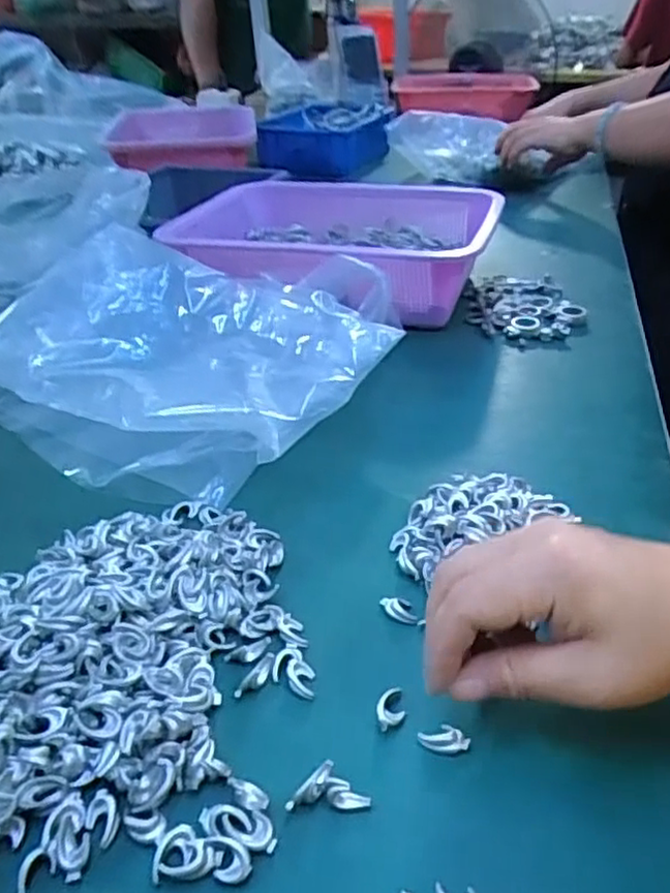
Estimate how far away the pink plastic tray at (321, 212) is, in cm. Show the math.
Opposite edges: (154, 235), (483, 251)
Actual size ≈ 33.7 cm
Size in pixels = √((483 - 154)² + (251 - 235)²) = 329 px
Focal length ≈ 690 px
Depth = focal length × actual size / size in pixels = 690 × 33.7 / 329 = 70.7 cm
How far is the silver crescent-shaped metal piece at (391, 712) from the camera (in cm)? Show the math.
Opposite edges: (391, 688), (390, 730)
Actual size ≈ 1.8 cm
Size in pixels = √((391 - 390)² + (730 - 688)²) = 42 px
Depth = focal length × actual size / size in pixels = 690 × 1.8 / 42 = 29.6 cm
